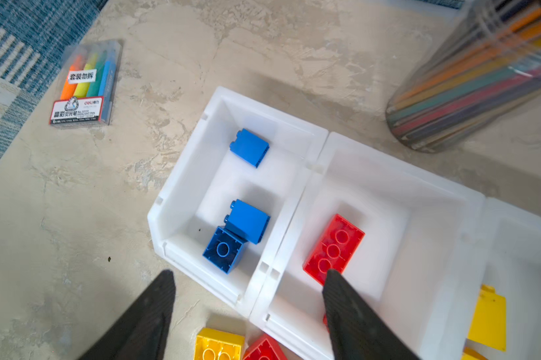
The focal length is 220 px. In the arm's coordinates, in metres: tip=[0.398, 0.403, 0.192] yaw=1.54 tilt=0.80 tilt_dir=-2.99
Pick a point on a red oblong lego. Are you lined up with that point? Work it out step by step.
Red oblong lego: pixel (335, 247)
Going straight down, the gripper lands at: (267, 262)
Error right in the picture ≈ 0.064 m
Error up in the picture ≈ 0.009 m
Picture right, in the arm's axes = (cos(yaw), sin(yaw)) = (cos(1.54), sin(1.54)) = (0.031, 1.000)
Picture up, in the arm's axes = (-sin(yaw), cos(yaw)) = (-1.000, 0.031)
Move = error right × picture right + error up × picture up = 0.064 × (0.031, 1.000) + 0.009 × (-1.000, 0.031) = (-0.007, 0.064) m
Goal = tip + move = (0.398, 0.403) + (-0.007, 0.064) = (0.391, 0.467) m
Distance to move = √((-0.007)² + 0.064²) = 0.064 m
Lined up (within 0.02 m)? 0.064 ≥ 0.02, so no
